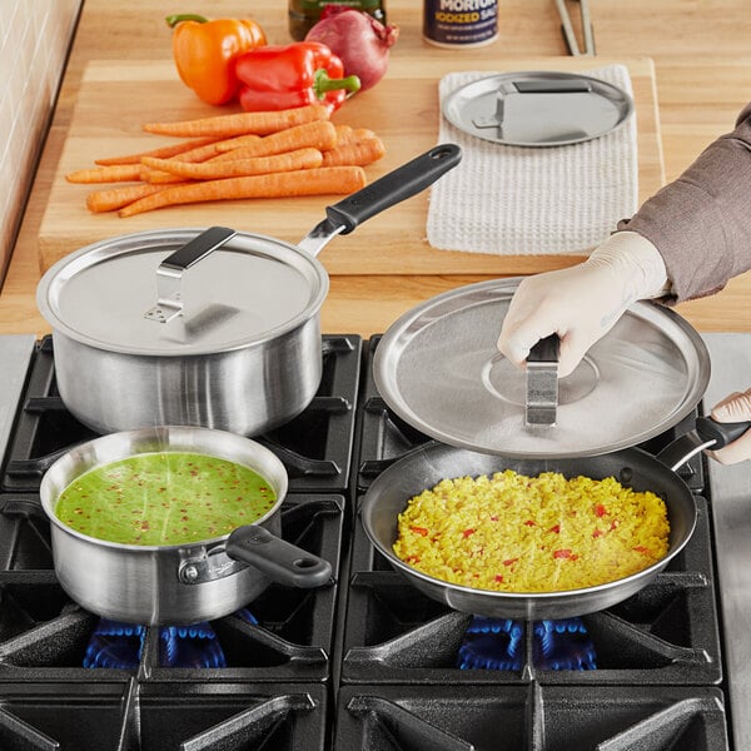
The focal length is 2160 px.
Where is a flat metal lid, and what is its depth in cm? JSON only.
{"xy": [493, 389], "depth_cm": 168.2}
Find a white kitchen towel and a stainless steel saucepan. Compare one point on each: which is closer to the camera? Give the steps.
White kitchen towel: at (535, 188), depth ≈ 217.9 cm
Stainless steel saucepan: at (202, 317), depth ≈ 171.0 cm
Compare the depths: 171.0 < 217.9
Closer: stainless steel saucepan
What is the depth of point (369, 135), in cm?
223.8
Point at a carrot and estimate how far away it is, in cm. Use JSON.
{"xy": [257, 187], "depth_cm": 215.7}
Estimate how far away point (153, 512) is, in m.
1.584
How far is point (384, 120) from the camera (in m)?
2.324
